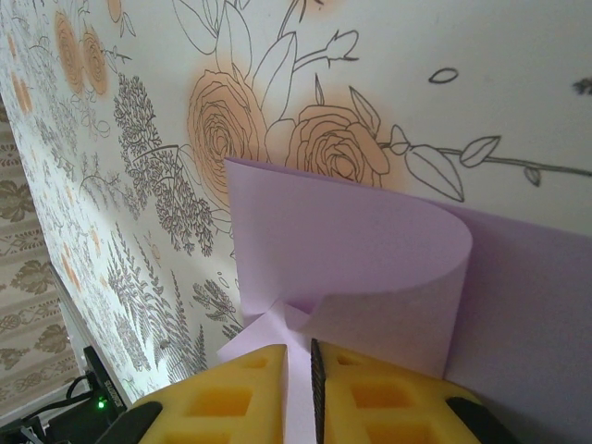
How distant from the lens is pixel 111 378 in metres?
0.425

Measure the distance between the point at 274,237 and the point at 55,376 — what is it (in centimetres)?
83.1

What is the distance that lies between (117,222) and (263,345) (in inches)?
5.53

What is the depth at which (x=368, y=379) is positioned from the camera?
0.070 meters

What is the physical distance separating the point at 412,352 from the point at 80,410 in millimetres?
463

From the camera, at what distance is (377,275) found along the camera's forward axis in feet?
0.241

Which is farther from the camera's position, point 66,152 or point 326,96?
point 66,152

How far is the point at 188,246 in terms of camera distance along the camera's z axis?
142mm

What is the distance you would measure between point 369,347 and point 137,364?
0.861 ft

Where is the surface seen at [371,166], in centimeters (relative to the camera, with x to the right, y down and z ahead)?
(1.4, -1.0, 6.8)

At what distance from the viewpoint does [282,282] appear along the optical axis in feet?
0.320

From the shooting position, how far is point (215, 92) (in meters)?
0.098

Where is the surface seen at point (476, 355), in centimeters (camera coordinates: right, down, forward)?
(3.1, 2.3, 6.3)

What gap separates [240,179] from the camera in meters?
0.097

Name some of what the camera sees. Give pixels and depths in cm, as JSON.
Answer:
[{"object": "paper", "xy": [370, 259], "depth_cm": 7.4}]

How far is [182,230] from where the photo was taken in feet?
0.464

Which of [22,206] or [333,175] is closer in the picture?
[333,175]
